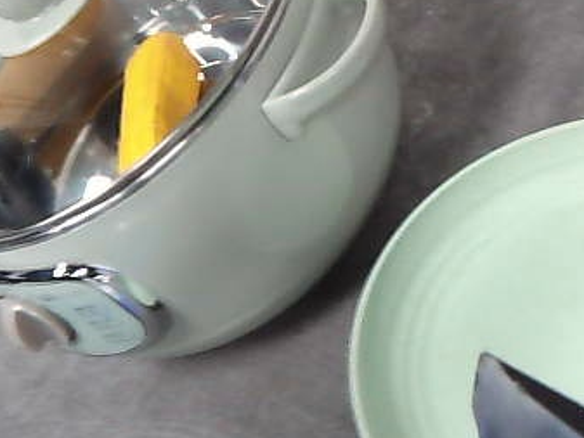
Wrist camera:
Which has the larger distance to the camera, the spot at (x=394, y=30) or the pot located at (x=269, y=208)?
The spot at (x=394, y=30).
Out of the spot at (x=409, y=7) and the spot at (x=581, y=338), which is closer in?
The spot at (x=581, y=338).
Could you tell me how far apart the spot at (x=51, y=222) and the pot located at (x=269, y=208) really are? Give it in centimetres.
9.3 cm.
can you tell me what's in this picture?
a pale green electric pot with a glass lid and a yellow object visible at it sits on a grey surface beside a light green plate, with a dark gripper tip in the corner.
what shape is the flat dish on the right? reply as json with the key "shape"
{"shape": "round"}
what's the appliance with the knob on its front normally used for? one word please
cooking
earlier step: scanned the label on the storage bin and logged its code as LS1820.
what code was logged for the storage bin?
LS1820
How far away from the viewer does the spot at (x=421, y=386) sit? Give it in centimetres.
34.7 cm.
